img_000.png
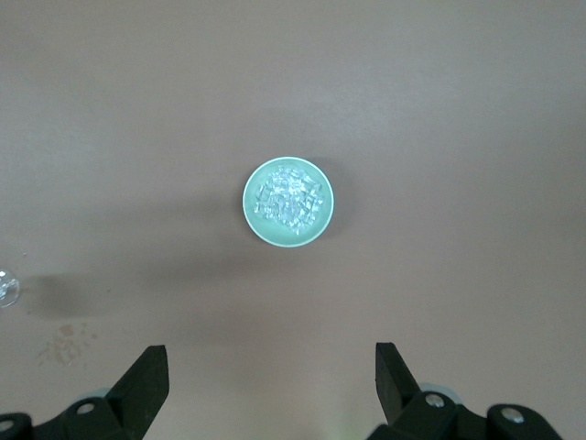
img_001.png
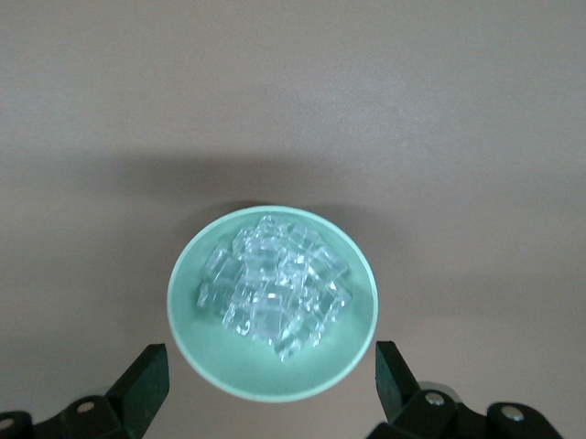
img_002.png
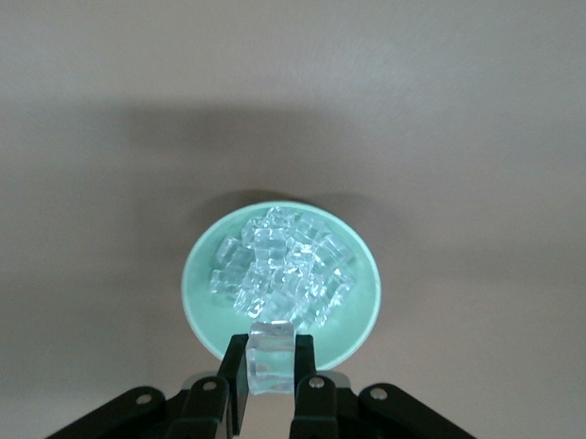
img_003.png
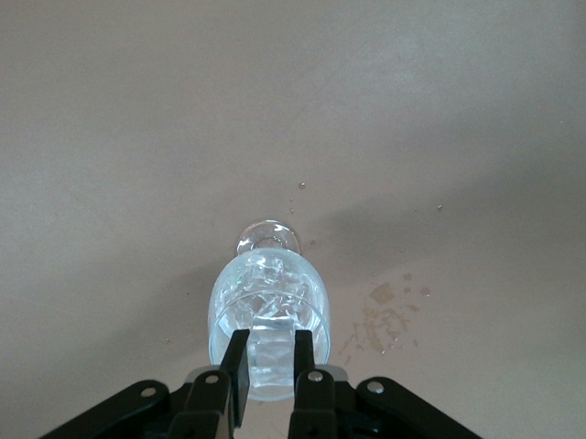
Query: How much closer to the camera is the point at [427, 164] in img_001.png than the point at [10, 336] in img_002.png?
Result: 7 centimetres.
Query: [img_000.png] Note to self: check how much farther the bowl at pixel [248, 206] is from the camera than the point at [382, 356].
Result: 40 centimetres.
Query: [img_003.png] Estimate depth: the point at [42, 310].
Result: 37 centimetres.
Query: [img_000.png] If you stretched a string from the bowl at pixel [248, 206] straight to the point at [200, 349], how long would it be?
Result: 28 centimetres.
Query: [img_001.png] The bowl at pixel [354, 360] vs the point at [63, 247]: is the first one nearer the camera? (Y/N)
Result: Y.
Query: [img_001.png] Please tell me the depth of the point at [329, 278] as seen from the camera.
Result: 24 centimetres.
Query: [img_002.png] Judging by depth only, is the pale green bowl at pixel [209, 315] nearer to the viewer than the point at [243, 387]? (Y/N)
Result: N.
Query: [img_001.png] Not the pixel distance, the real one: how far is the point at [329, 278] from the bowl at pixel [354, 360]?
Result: 6 centimetres.
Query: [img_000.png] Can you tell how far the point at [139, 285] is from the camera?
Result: 61 centimetres.
